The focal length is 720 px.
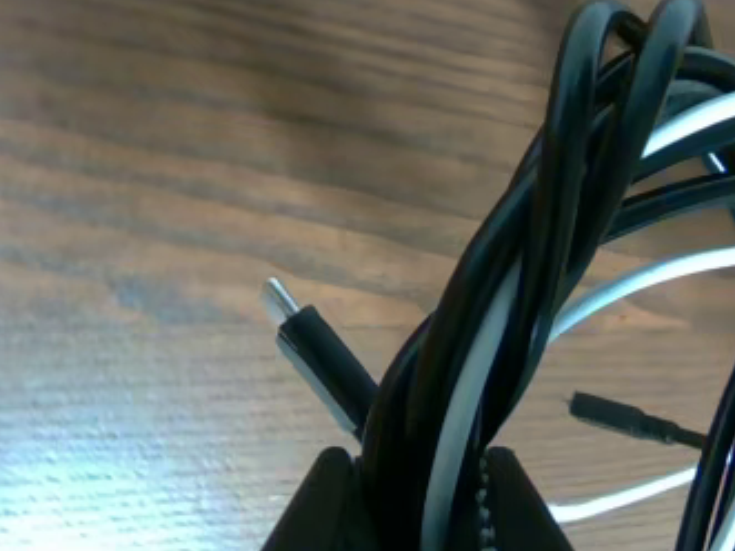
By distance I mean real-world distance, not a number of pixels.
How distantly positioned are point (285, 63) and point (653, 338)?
0.171m

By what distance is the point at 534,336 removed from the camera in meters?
0.083

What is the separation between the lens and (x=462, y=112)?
0.235 metres

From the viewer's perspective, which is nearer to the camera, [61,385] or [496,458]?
[496,458]

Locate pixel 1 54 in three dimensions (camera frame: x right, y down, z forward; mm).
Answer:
(-93, -57, 188)

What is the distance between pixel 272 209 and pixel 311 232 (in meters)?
0.014

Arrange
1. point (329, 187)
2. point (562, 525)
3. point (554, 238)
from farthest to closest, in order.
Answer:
point (562, 525) → point (329, 187) → point (554, 238)

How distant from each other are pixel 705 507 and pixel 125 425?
151mm

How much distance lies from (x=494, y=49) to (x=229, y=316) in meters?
0.122

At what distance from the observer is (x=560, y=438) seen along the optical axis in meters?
0.260

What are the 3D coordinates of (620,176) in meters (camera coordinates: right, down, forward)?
(0.031, -0.012, 0.085)

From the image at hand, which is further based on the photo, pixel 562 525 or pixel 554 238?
pixel 562 525

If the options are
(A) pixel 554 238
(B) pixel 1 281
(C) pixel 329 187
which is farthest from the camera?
(C) pixel 329 187

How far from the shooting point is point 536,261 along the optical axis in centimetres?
8.2

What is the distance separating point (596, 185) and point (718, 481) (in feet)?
0.227

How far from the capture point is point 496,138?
0.788ft

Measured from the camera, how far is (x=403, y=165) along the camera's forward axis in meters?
0.230

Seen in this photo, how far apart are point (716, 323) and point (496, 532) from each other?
9.76 inches

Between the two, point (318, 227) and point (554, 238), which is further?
point (318, 227)

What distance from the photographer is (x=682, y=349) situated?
0.278m

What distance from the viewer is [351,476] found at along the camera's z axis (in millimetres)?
86

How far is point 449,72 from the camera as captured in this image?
23.2cm

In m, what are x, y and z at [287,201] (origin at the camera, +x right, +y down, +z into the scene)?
(-0.023, -0.022, 0.218)
